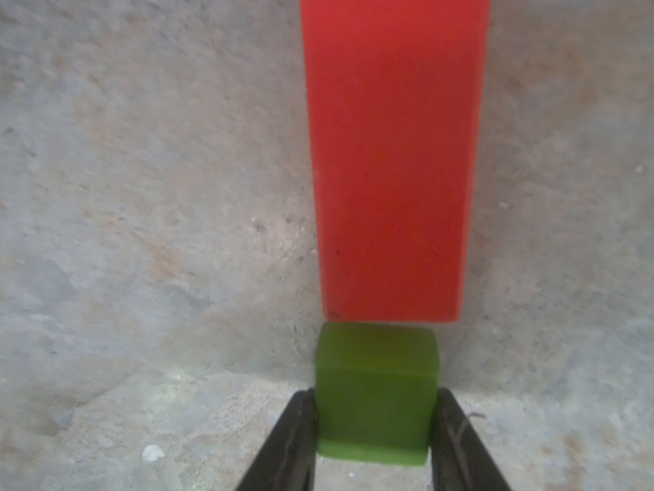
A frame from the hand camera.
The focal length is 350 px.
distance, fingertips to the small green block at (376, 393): 0.5 in.
